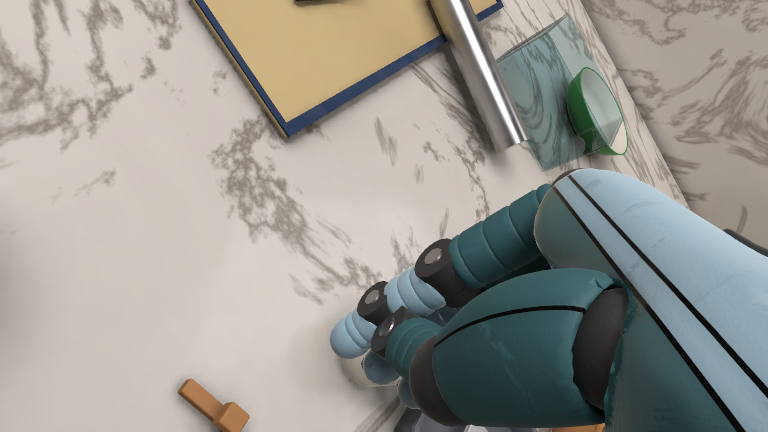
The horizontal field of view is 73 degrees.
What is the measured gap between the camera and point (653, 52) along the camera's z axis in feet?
4.814

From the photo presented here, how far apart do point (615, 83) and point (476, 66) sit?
0.859 metres

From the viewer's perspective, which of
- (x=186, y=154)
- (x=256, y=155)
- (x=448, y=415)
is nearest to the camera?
(x=448, y=415)

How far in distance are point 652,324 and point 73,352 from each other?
396 millimetres

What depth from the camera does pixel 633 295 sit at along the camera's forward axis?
74 mm

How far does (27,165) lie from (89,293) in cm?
10.3

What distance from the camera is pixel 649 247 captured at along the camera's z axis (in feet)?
0.260

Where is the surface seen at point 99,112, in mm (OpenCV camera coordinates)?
(-233, -85, 427)

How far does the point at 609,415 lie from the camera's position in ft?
0.228

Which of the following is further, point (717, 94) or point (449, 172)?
point (717, 94)

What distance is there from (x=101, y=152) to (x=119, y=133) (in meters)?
0.024

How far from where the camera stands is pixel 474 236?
128 mm

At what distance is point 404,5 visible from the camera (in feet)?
2.599

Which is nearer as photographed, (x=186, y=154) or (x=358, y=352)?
(x=358, y=352)

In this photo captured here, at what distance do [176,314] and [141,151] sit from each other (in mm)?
141

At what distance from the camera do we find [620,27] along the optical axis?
147.7cm

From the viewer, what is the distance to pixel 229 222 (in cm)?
48.0

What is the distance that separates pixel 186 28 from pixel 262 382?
0.346 metres

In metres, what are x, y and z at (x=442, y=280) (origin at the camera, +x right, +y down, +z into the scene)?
(0.015, 0.016, 0.130)

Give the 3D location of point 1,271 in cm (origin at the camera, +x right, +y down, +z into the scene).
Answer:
(-25.6, 3.7, 34.8)

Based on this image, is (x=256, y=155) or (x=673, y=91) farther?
(x=673, y=91)

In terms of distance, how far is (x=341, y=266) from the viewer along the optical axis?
55.8cm

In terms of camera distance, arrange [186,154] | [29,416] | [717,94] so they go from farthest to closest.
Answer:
[717,94] > [186,154] > [29,416]
